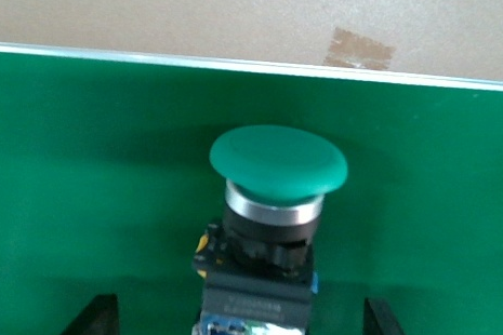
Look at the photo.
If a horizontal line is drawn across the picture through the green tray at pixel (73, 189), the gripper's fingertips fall below it.
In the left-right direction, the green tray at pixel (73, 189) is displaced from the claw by 5.9 cm to the left.
